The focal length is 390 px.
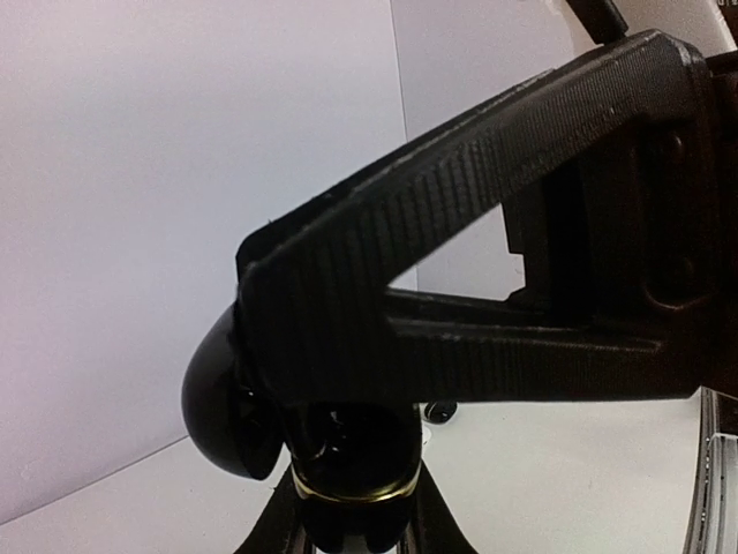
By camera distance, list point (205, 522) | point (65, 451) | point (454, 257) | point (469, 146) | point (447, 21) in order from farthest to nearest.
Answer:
point (454, 257), point (447, 21), point (65, 451), point (205, 522), point (469, 146)

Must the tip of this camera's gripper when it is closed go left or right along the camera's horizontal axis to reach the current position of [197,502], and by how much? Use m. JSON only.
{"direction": "left", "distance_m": 0.222}

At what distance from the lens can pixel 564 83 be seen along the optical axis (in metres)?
0.047

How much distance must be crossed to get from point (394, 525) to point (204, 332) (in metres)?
0.622

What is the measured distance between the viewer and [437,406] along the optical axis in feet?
1.916

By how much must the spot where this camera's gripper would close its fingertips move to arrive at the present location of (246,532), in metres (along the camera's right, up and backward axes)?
(-0.139, -0.273, -0.307)

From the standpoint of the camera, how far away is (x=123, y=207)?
0.498 m

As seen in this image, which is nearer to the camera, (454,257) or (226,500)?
(226,500)

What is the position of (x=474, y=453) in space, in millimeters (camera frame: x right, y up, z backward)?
(165, -259, -501)

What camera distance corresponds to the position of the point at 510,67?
2.322 feet

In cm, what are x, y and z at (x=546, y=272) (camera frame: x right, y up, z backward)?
(4.0, -0.1, -7.8)

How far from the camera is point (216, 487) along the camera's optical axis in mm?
477

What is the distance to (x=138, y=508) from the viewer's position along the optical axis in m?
0.428

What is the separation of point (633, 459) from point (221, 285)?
0.696 m

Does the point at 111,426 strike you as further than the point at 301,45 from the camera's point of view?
No

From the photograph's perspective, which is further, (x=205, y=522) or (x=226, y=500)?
(x=226, y=500)

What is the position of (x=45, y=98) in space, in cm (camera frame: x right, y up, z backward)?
(-42.5, 23.3, -38.0)

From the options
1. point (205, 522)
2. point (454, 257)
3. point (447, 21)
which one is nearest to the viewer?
point (205, 522)

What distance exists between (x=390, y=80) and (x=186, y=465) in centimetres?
90.4

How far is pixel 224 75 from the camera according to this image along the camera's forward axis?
0.575 meters

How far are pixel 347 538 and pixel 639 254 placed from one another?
7.3cm

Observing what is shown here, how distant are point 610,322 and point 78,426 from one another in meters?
0.668

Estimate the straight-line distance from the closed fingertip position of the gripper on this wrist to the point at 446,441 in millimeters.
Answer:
501

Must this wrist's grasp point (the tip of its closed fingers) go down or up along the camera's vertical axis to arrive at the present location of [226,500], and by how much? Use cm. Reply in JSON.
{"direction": "down", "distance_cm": 26.2}

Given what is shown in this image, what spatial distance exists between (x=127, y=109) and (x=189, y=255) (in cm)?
25.0

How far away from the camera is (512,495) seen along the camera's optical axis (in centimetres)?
41.3

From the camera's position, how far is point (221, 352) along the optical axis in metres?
0.071
